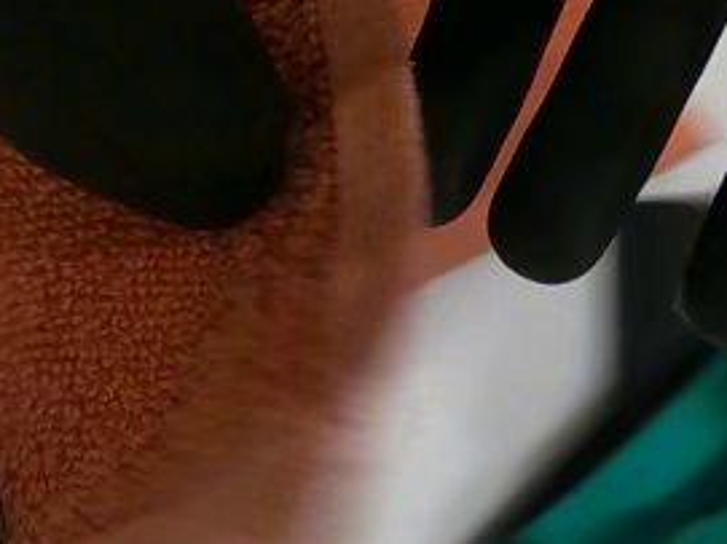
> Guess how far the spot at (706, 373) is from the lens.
9.3 in.
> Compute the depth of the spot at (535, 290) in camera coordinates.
10.4 in.
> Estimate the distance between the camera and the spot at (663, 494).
9.0 in.
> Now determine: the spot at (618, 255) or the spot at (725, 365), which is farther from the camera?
The spot at (618, 255).
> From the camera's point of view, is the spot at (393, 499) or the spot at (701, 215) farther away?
The spot at (701, 215).
